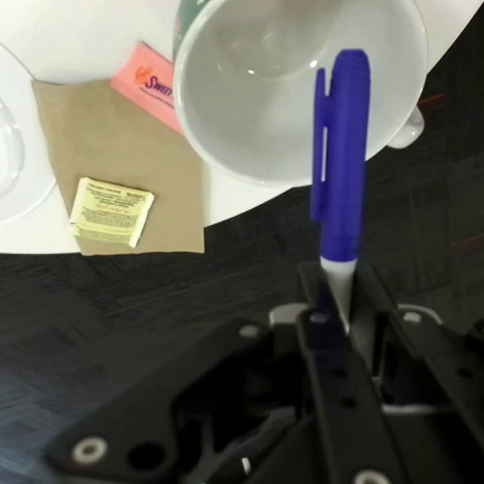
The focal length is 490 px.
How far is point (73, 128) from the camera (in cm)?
33.4
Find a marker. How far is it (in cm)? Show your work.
Pixel: (341, 108)
Edge pixels: (312, 186), (363, 188)
Span in pixels = √((363 − 312)² + (188 − 186)²) = 51 px
Physical span ≈ 1.6 cm
Depth = focal length × physical span ÷ span in pixels = 490 × 1.6 ÷ 51 = 15.4 cm
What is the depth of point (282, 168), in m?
0.285
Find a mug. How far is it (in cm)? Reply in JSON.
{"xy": [255, 46], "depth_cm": 29.4}
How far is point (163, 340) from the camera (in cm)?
200.7
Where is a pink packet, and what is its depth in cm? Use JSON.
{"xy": [142, 81], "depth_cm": 31.4}
